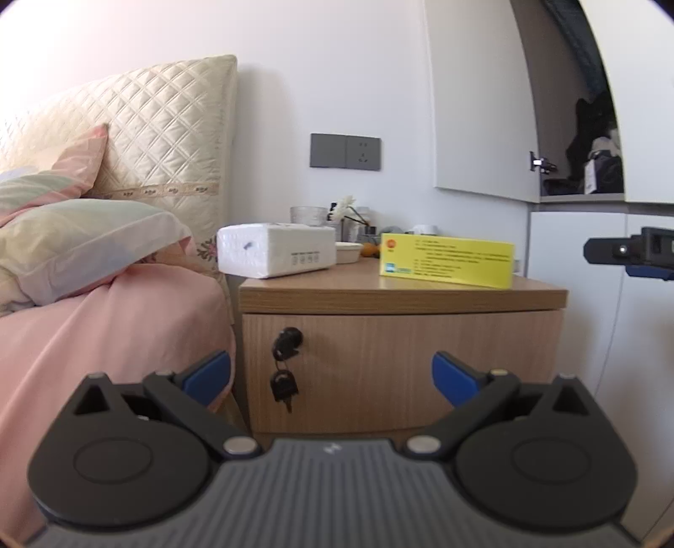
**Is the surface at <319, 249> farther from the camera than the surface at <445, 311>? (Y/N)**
Y

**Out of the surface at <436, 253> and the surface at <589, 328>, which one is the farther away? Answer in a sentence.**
The surface at <589, 328> is the more distant one.

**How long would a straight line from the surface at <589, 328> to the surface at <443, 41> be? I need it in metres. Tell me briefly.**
Best guess: 0.828 metres.

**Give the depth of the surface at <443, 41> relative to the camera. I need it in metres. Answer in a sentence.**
I'd say 0.637 metres.

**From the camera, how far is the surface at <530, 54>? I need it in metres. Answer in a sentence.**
It's about 0.650 metres away.

